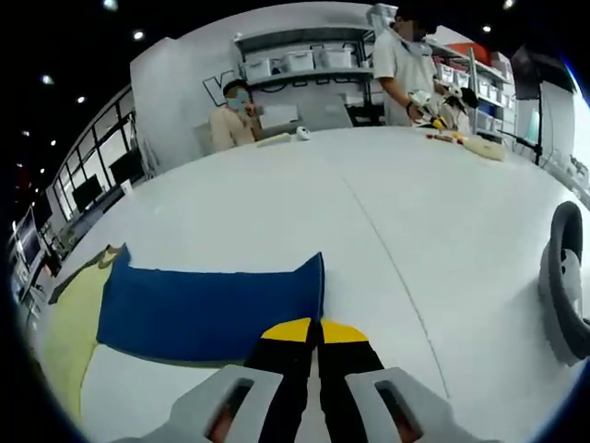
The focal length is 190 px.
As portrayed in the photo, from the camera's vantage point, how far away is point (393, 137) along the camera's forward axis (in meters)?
0.626

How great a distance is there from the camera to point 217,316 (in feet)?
0.502

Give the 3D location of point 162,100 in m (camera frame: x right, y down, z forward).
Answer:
(-2.032, -1.886, 1.724)

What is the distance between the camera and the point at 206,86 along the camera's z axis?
184.2 centimetres

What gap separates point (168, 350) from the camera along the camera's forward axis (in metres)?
0.122

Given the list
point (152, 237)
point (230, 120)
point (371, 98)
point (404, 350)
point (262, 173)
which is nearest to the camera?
point (404, 350)

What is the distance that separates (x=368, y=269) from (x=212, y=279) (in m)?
0.162

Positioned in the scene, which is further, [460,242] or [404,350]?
[460,242]

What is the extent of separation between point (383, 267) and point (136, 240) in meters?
0.457

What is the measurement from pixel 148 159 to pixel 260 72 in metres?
1.966

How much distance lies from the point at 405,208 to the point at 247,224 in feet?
0.745

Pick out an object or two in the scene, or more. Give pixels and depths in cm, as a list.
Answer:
- table (442,194): 27.0 cm
- blue sleeve (203,309): 15.9 cm

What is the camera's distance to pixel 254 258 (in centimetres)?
21.6

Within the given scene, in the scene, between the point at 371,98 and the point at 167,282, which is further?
the point at 371,98

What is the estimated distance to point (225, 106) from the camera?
4.005 feet

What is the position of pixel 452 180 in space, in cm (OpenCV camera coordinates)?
(29.4, -10.7, 30.6)

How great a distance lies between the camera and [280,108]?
1.969 m

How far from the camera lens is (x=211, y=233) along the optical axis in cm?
27.3
